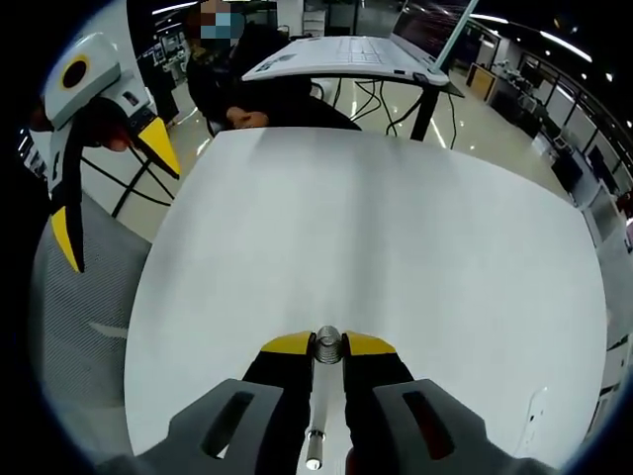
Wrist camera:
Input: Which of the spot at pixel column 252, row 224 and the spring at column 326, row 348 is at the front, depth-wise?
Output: spring at column 326, row 348
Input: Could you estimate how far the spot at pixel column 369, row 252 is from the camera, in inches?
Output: 8.9
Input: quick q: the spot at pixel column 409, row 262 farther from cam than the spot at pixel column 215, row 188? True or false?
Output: False
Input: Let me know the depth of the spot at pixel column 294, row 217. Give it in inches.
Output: 9.7
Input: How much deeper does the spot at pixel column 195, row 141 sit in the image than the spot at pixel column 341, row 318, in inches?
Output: 54.7
